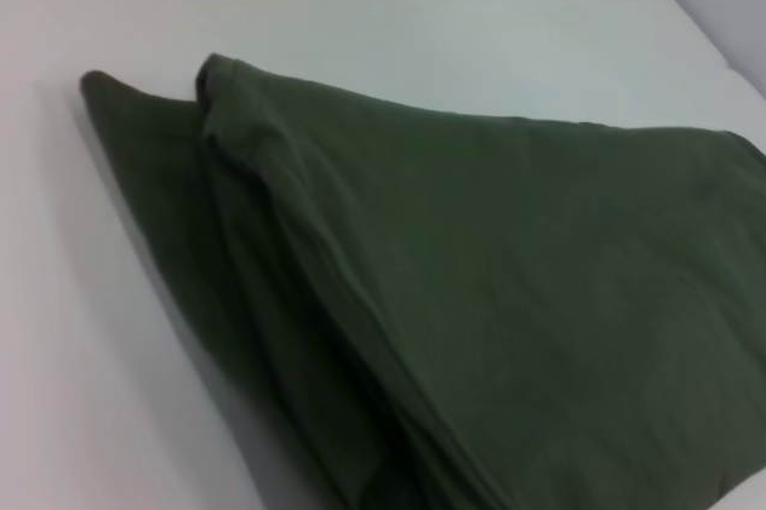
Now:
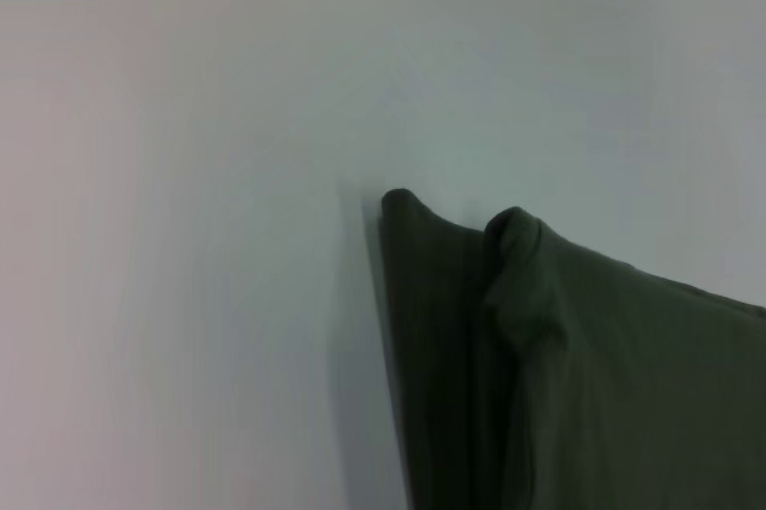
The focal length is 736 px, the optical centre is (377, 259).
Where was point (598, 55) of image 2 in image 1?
[335, 1]
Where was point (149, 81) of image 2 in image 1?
out of view
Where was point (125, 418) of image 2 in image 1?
out of view
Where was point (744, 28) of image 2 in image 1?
out of view
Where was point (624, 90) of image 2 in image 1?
[373, 28]
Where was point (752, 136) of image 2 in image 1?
[521, 36]
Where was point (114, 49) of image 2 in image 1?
out of view
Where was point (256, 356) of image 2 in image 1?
out of view
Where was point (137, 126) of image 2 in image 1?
out of view
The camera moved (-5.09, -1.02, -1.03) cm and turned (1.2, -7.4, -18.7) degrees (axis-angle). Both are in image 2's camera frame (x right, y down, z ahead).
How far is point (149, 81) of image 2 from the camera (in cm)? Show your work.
Match in image 1: out of view, so can't triangulate
Depth by eye ≈ 21.7 cm
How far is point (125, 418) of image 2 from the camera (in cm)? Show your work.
Match in image 1: out of view, so can't triangulate
Depth by eye ≈ 17.1 cm
